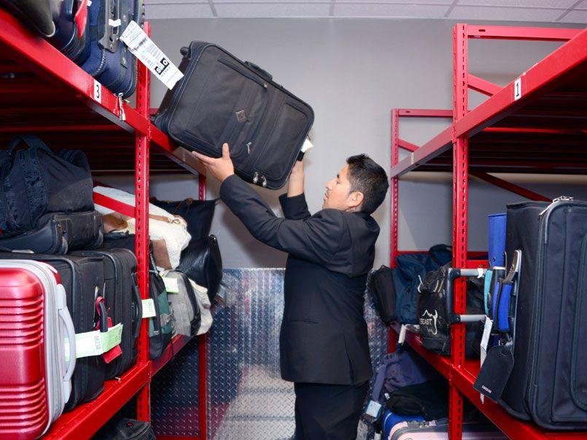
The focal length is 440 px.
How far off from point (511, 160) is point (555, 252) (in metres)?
1.79

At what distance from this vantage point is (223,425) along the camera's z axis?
122 inches

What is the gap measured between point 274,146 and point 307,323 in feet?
2.82

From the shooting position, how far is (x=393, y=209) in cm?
321

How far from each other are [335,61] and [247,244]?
4.93ft

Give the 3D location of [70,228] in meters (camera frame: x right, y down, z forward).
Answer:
(-0.70, 0.03, 1.38)

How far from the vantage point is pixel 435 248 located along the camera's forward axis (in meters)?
2.77

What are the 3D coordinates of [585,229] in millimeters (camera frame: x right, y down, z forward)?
(760, 24, 1146)

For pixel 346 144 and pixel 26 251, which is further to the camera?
pixel 346 144

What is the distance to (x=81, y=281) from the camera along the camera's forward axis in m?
1.21

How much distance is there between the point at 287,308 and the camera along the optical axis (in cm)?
220

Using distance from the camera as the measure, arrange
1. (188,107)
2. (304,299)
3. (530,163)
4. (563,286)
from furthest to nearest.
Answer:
(530,163), (304,299), (188,107), (563,286)

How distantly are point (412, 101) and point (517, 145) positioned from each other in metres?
1.12

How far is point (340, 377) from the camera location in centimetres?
204

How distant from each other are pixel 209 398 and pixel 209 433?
24 cm

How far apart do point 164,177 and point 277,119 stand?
5.00 feet

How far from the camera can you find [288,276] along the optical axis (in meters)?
2.26

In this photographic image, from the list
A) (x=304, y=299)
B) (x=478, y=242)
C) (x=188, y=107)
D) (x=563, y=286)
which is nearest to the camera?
(x=563, y=286)

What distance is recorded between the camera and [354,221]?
210cm

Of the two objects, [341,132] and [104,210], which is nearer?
[104,210]

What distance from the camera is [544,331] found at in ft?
3.76

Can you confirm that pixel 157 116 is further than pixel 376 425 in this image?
No

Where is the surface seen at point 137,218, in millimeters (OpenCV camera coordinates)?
(-619, -7, 1743)
